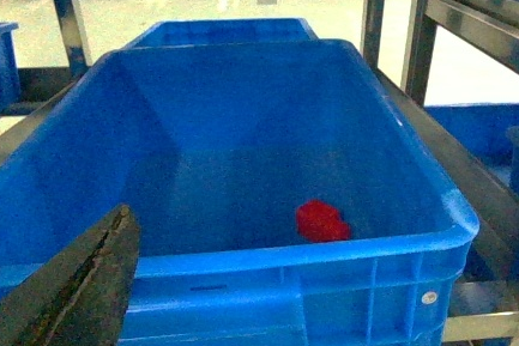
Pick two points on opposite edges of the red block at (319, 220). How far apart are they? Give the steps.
Real size ≈ 5.1 cm
Endpoints: (296, 220), (343, 220)
Apparent size = 343 - 296 = 47 px
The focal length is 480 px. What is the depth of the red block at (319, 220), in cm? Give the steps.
Depth = focal length · real size / apparent size = 480 · 5.1 / 47 = 52.1 cm
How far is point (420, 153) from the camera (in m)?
0.37
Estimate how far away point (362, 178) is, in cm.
55.2
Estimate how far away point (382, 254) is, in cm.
25.7
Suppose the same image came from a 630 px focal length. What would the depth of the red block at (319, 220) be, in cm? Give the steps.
Depth = focal length · real size / apparent size = 630 · 5.1 / 47 = 68.4 cm
